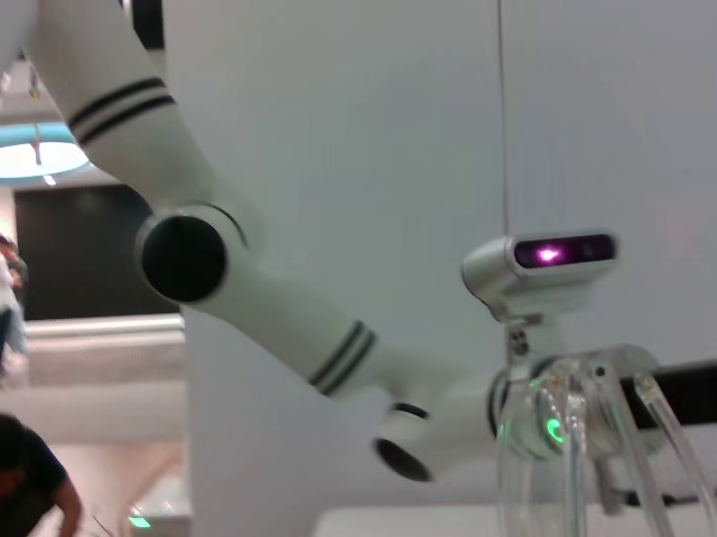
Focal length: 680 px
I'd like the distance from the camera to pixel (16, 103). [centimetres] About 359.5 centimetres.
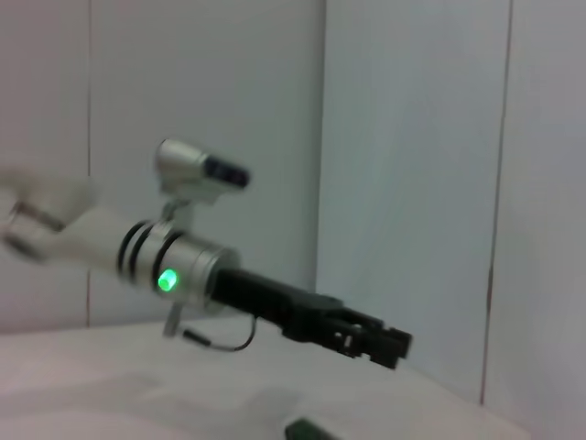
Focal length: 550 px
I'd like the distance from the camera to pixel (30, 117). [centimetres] About 72.2 centimetres.
